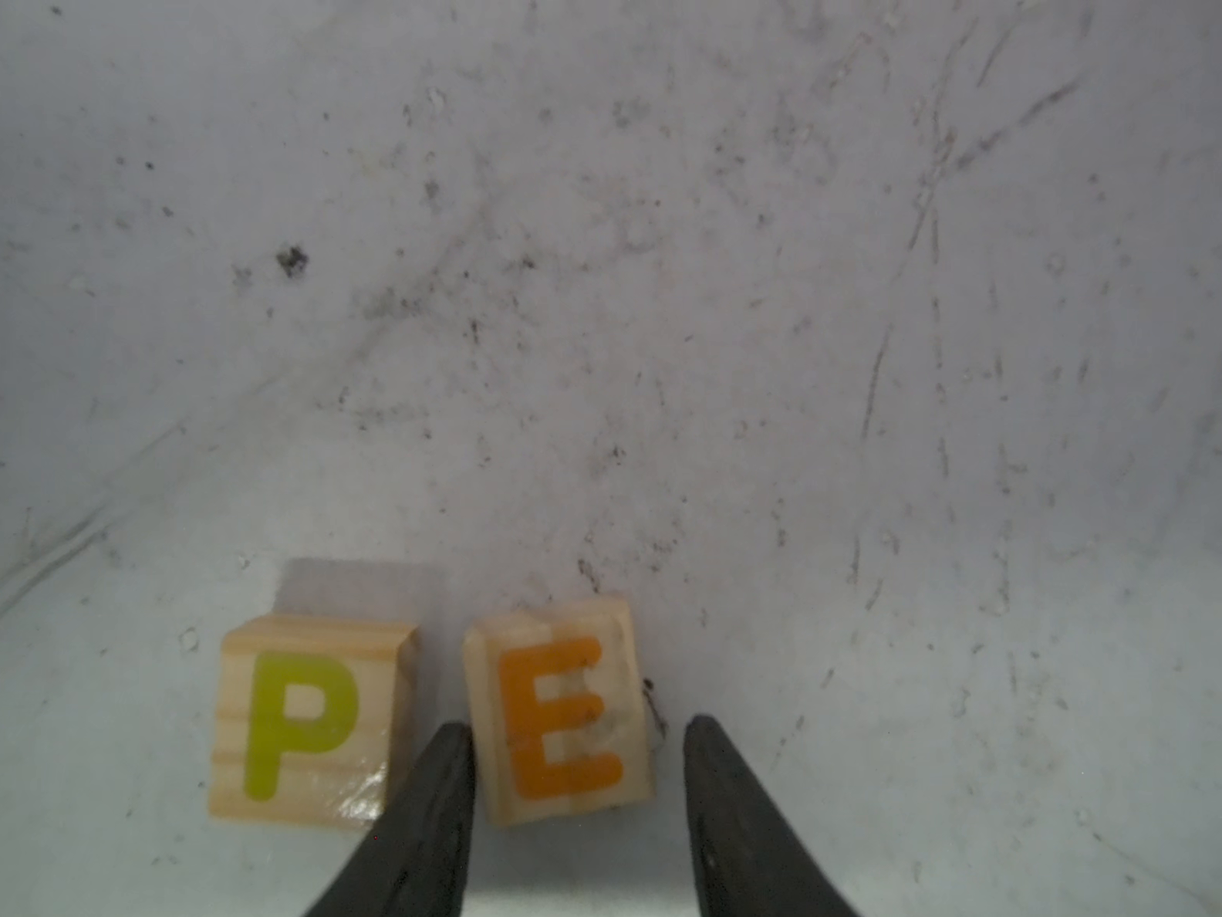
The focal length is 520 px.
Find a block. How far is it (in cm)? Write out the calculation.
Location: (550, 661)
Opposite edges: (472, 723), (643, 697)
Apparent span = √((643 − 472)² + (723 − 697)²) = 173 px
Physical span ≈ 2.9 cm
Depth = focal length × physical span ÷ apparent span = 520 × 2.9 ÷ 173 = 8.7 cm
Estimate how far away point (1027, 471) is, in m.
0.105
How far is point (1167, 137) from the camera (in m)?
0.108
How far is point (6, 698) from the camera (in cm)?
10.1
